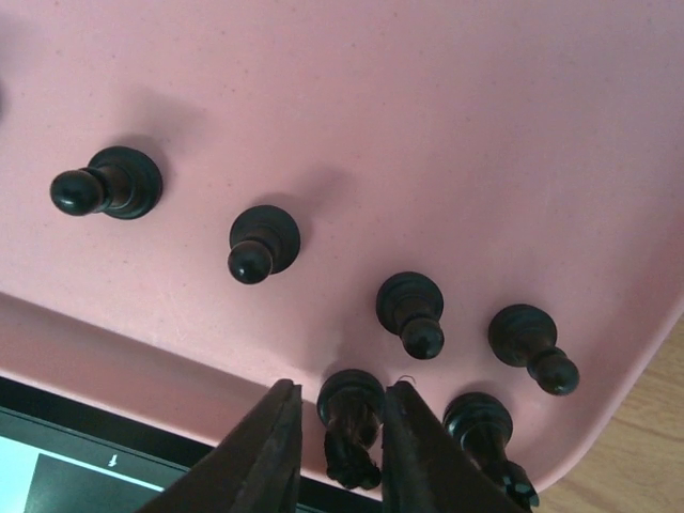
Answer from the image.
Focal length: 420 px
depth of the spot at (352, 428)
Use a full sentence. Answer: The spot at (352, 428) appears at a camera distance of 8.9cm.
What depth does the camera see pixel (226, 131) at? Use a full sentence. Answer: In camera coordinates, pixel (226, 131) has a depth of 9.1cm.
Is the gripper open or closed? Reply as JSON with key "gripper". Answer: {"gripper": "open"}
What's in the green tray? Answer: The tray is pink; it holds dark chess pieces.
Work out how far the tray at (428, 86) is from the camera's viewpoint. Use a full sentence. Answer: From the look of it, the tray at (428, 86) is 8.9cm from the camera.
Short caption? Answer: Gripper reaching for a dark chess piece
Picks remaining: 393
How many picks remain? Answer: 393 picks
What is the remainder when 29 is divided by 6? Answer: The remainder is 5.
